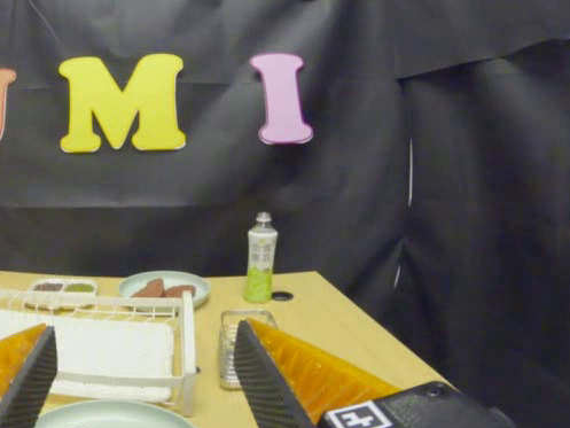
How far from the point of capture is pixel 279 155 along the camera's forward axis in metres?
1.03

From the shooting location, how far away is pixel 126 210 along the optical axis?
0.90 m

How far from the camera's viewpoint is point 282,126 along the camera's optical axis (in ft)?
3.34

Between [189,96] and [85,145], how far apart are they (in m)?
0.32

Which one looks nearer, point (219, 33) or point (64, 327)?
point (64, 327)

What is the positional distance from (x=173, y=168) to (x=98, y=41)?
0.46 meters

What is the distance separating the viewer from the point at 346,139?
1095mm

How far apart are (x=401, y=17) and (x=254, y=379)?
4.072 ft

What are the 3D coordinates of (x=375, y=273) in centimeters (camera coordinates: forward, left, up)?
(119.4, -31.3, -22.3)

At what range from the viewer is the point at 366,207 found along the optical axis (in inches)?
45.03

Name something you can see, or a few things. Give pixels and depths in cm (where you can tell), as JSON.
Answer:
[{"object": "dish rack", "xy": [110, 349], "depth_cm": 48.9}, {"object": "basket", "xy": [232, 344]}]

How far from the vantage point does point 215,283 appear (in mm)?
875

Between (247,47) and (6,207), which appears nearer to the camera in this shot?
(6,207)

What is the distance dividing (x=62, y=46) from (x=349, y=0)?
36.62 inches

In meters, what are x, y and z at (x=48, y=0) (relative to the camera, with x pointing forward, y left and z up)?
(0.721, 0.612, 0.711)

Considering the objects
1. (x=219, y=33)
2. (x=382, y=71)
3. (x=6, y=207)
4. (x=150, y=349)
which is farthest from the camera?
(x=382, y=71)

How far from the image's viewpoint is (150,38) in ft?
2.80

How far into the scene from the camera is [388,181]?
115.3 cm
